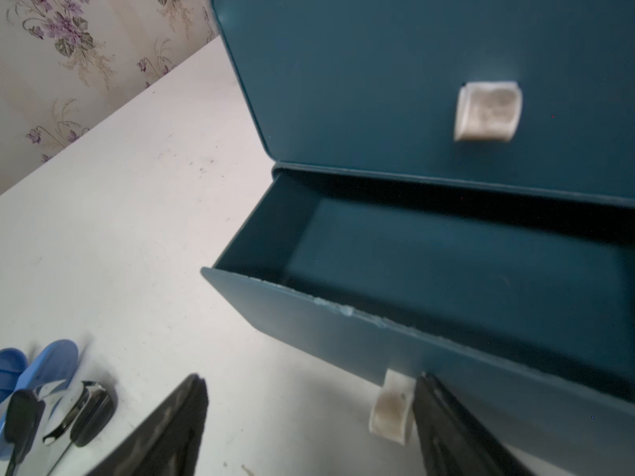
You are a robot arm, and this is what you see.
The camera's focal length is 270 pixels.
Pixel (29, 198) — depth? About 32.9 cm.
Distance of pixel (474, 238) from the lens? About 17.2 cm.
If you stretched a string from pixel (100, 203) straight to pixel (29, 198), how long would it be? About 13.7 cm.
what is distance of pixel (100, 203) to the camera About 29.1 cm.
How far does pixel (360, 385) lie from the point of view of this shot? About 14.4 cm.
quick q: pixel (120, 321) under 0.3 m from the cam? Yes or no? Yes.
